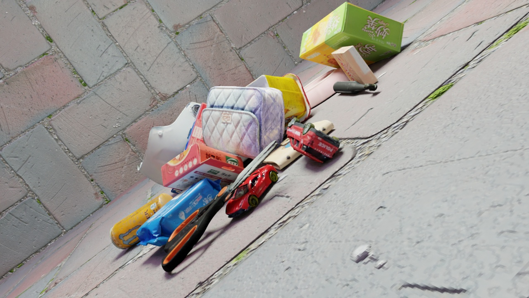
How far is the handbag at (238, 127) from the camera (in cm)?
73.4
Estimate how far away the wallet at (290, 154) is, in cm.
63.7
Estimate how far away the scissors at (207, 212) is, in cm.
50.9
